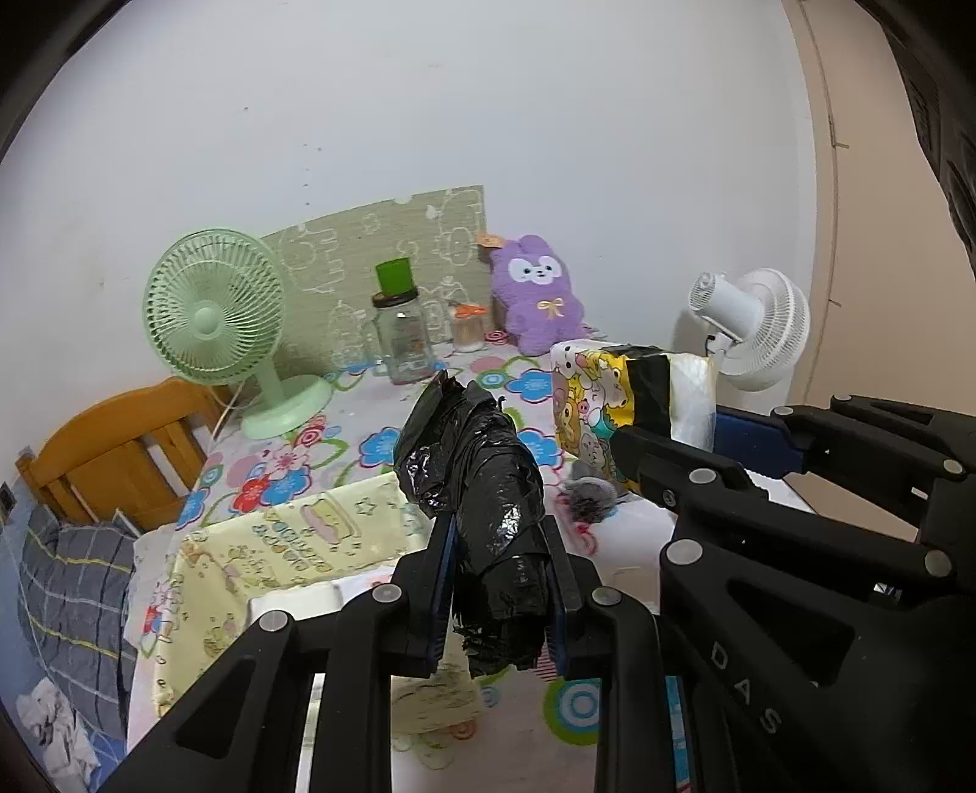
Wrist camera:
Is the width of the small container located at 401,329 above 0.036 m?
yes
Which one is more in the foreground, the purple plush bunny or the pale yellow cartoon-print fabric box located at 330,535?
the pale yellow cartoon-print fabric box
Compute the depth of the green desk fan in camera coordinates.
0.335 m
